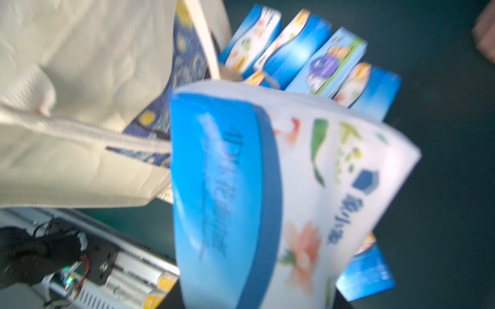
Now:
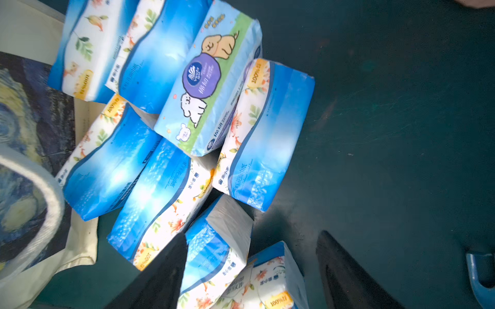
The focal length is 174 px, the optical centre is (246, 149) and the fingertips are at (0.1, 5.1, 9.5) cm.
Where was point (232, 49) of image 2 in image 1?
[346, 55]
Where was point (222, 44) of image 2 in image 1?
[340, 52]
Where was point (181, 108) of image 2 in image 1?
[306, 82]
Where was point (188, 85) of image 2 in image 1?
[313, 70]
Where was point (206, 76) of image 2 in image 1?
[327, 66]
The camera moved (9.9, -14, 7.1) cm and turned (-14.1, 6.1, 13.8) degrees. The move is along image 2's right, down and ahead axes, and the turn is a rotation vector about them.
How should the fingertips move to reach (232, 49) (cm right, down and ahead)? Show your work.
Same point in image 1: (346, 55)
Lens distortion: small, but non-square pixels can throw off triangulation
Estimated depth ~ 16.7 cm
Right of the camera ~ -1.4 cm
Down from the camera ~ -8.9 cm
Offset = (right, down, depth) - fingertips = (-1.4, -8.9, 16.7) - (0.1, 5.1, 9.5) = (-1.5, -14.0, 7.2) cm
Would closing now pinch that exact spot? no
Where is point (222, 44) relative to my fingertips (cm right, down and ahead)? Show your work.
Same point in image 1: (340, 52)
Lens distortion: small
Corrected for the turn = (340, 52) rotated by (14.1, -6.1, -13.8) degrees = (299, -30)
Disparity in x = 299 - 222 = 77 px
Pixels from centre = 299 - 246 = 53 px
Depth = (focal length * move right - pixels from centre * move ahead) / disparity = (174 * 9.9 - 53 * 7.1) / 77 = (1722.6 - 376.3) / 77 = 1346.3 / 77 = 17.5 cm
Right of the camera ~ -2.4 cm
Down from the camera ~ -9.9 cm
Offset = (right, down, depth) - fingertips = (-2.4, -9.9, 17.5) - (0.1, 5.1, 9.5) = (-2.5, -15.0, 8.0) cm
Would closing now pinch that exact spot? no
